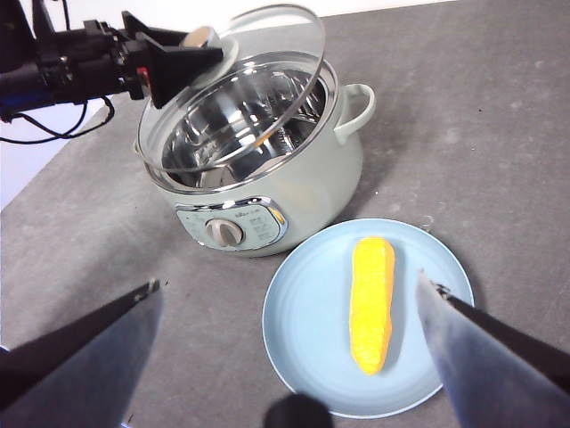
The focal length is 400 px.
**Estimate the physical length of the yellow-orange corn from the picture. No need to be exact.**
5 inches.

**Would the yellow-orange corn go between two walls 2 inches apart?**
Yes.

**distance the light-blue plate seen at (x=303, y=330) and the yellow-orange corn seen at (x=372, y=303)
No need to be exact.**
3 inches.

**Report the depth value at the yellow-orange corn. No need to be exact.**
14 inches.

